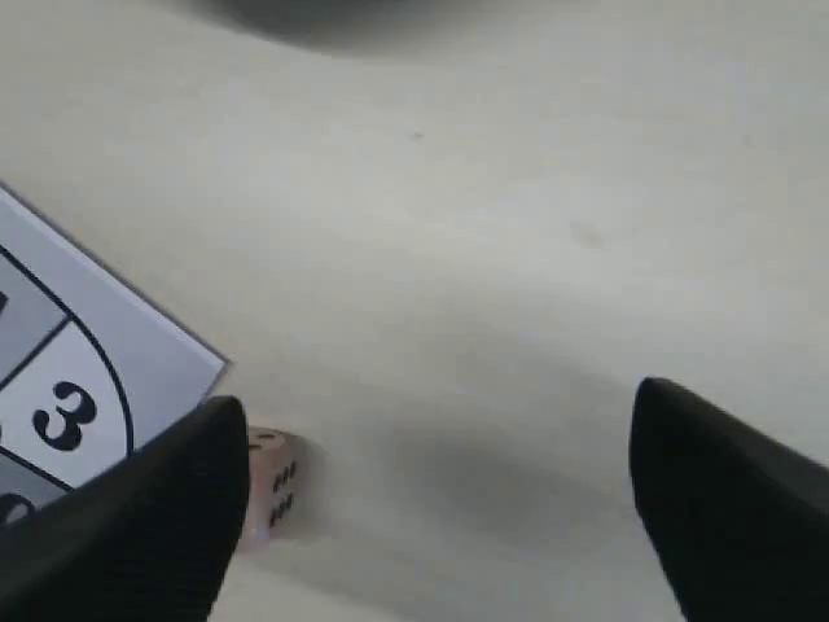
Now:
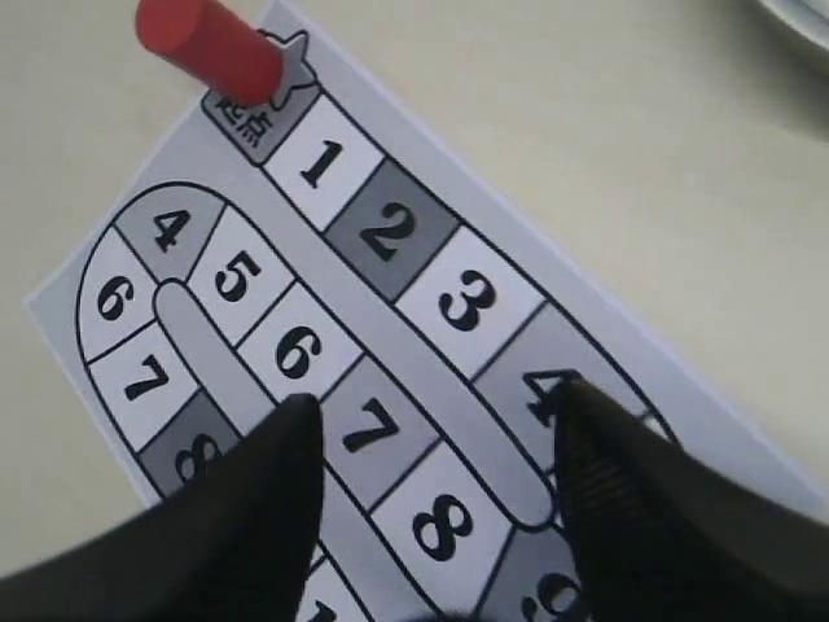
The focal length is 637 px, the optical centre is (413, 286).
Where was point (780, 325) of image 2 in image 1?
[174, 200]
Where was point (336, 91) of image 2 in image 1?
out of view
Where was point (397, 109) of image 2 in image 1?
out of view
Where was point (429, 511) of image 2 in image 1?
out of view
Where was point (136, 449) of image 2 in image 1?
out of view
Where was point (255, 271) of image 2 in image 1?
out of view
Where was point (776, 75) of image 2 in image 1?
out of view
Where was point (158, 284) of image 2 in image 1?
out of view
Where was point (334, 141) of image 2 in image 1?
out of view
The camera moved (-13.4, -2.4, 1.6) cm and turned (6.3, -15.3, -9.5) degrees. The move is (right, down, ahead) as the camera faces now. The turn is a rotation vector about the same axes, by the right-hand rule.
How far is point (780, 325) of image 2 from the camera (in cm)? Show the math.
Same point in image 1: (174, 200)
Lens distortion: small
With the camera's turn undone = (174, 200) rotated by (-6.3, 15.3, 9.5) degrees = (366, 251)
Parallax in x = 366 - 780 = -414 px
Pixels from centre = 366 - 413 = -47 px
Depth = (focal length * move right - pixels from centre * move ahead) / parallax = (637 * (-13.4) - (-47) * 1.6) / (-414) = (-8535.8 - (-75.2)) / (-414) = -8460.6 / (-414) = 20.4 cm
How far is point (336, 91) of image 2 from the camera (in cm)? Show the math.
Same point in image 1: out of view, so can't triangulate
Depth ≈ 28.2 cm
